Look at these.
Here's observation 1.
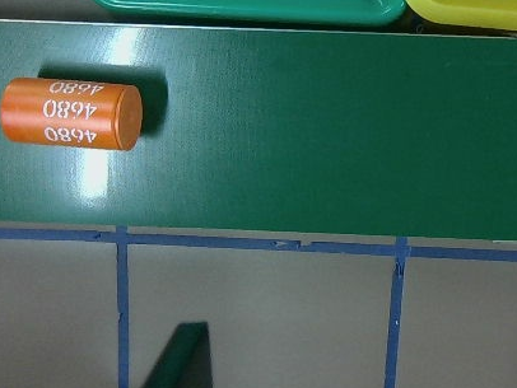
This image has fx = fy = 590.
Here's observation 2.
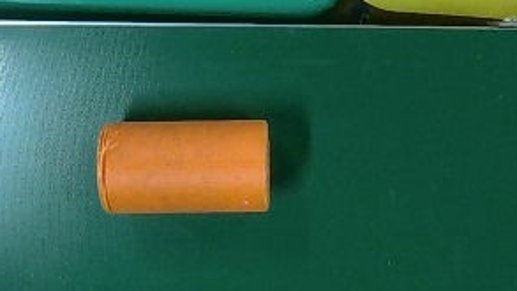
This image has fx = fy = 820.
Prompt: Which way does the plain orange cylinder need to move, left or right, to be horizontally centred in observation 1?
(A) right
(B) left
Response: A

